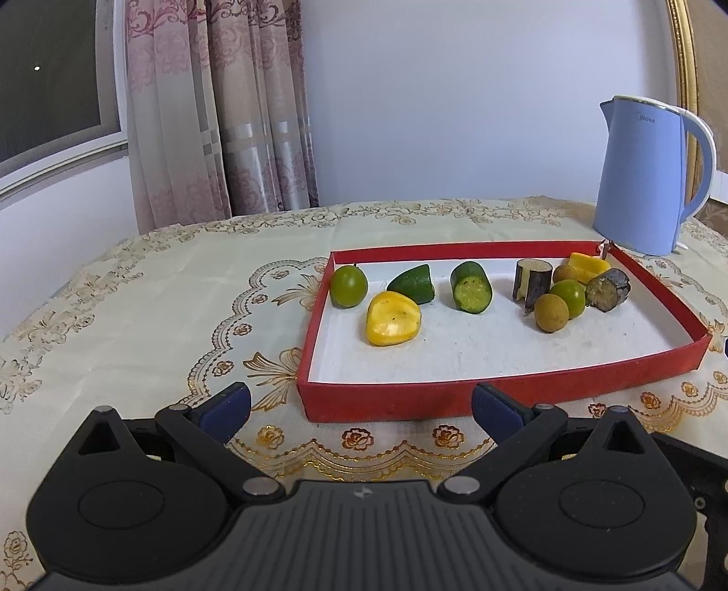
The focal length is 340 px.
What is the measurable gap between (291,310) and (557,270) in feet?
0.844

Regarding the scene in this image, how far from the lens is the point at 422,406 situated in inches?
7.17

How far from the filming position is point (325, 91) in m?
1.117

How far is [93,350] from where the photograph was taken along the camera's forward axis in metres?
0.269

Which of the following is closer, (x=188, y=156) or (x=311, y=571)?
(x=311, y=571)

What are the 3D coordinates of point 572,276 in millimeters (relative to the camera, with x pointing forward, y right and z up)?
(289, 202, 20)

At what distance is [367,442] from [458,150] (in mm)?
1111

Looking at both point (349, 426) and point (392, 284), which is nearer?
point (349, 426)

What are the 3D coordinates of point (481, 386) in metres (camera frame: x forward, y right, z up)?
(0.123, 0.045, -0.035)

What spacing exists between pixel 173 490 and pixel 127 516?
0.012 m

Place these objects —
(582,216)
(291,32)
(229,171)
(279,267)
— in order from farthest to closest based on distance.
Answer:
1. (291,32)
2. (229,171)
3. (582,216)
4. (279,267)

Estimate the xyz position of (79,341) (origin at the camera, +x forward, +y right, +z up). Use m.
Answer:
(0.283, -0.317, -0.049)

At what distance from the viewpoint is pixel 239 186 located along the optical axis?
85.5 cm

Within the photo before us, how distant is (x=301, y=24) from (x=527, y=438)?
1.424 m

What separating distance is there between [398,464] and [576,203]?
2.079 feet

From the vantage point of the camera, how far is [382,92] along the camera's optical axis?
3.470 feet

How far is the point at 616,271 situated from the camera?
0.256m

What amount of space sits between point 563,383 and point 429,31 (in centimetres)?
119.5

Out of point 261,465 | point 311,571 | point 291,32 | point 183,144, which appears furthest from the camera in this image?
point 291,32

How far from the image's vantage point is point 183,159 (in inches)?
28.26

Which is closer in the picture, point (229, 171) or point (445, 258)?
point (445, 258)

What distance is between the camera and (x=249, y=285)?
1.202 feet

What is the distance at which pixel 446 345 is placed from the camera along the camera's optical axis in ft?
0.814
